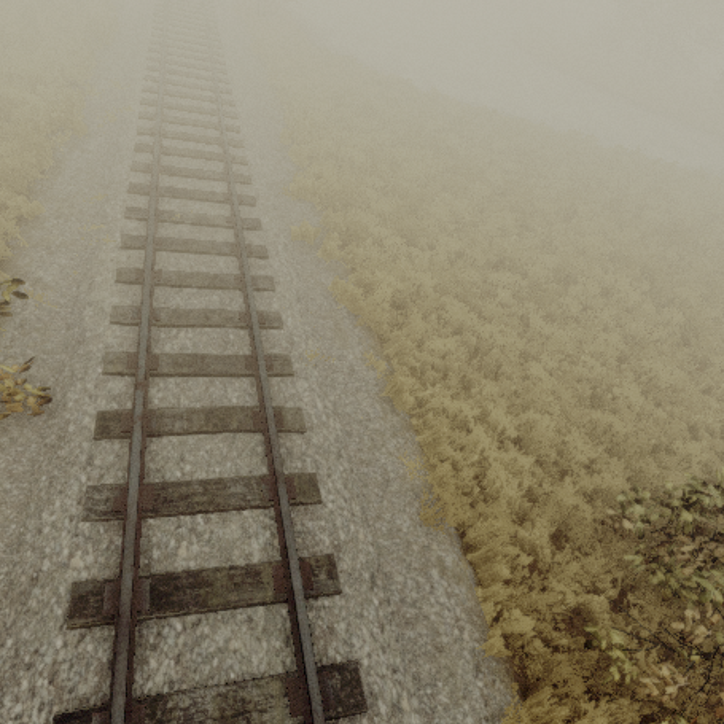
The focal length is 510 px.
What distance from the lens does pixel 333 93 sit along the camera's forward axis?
18.9 meters

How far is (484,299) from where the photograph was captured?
1147 cm

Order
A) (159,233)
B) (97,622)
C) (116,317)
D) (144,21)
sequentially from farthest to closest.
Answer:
(144,21) > (159,233) > (116,317) > (97,622)

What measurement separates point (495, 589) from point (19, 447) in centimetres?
566

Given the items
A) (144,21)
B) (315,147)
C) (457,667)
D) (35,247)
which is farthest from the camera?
(144,21)

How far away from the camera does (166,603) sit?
15.0 ft

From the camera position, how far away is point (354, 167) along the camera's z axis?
50.1ft

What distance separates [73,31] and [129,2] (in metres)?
5.47

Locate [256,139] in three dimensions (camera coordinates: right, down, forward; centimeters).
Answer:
(-283, -591, 1352)

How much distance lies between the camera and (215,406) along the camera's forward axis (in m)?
6.40

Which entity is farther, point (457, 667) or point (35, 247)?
point (35, 247)

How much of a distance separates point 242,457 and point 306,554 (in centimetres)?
140

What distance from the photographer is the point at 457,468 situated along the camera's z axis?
747cm

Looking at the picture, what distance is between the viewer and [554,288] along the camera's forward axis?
12.0 m

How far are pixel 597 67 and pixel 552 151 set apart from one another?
89.3 ft

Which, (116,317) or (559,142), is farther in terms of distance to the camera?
(559,142)

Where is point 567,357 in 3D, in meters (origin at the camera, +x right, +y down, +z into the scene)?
(3.99, -0.08, 10.20)

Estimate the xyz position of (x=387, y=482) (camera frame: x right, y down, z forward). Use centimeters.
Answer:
(31, 154, 648)

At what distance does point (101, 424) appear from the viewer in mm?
5774

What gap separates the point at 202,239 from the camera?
9.22m

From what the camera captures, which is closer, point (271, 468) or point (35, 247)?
point (271, 468)
